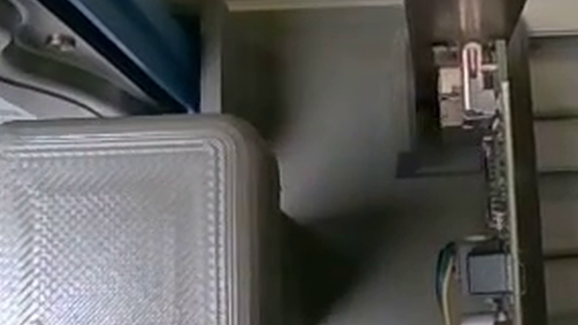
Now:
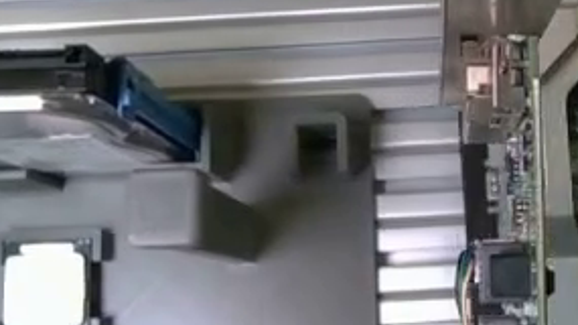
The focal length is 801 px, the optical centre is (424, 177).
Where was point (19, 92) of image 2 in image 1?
out of view
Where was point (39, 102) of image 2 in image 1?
out of view
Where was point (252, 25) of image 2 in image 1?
out of view
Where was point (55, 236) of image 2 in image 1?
out of view
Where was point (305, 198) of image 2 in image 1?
[405, 206]
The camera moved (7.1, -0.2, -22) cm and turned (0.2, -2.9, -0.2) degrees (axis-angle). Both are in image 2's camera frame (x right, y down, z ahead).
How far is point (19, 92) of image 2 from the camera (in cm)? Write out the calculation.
In image 1: out of view, so can't triangulate
Estimated depth ≈ 29.5 cm
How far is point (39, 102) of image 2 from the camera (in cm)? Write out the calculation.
In image 1: out of view, so can't triangulate
Estimated depth ≈ 29.6 cm
